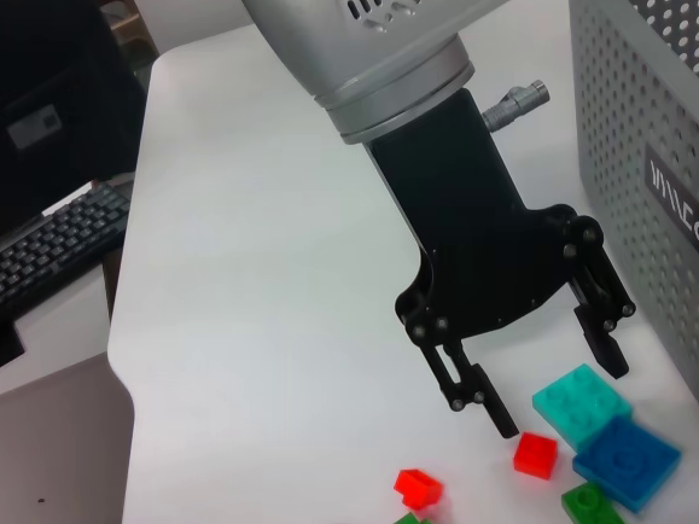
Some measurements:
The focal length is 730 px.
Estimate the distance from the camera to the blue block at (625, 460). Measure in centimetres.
Approx. 31 centimetres.
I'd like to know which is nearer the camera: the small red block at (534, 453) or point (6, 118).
The small red block at (534, 453).
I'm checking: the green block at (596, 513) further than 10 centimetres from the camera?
Yep.
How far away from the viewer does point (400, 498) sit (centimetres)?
Approx. 33 centimetres.
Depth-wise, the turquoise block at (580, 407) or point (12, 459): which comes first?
The turquoise block at (580, 407).
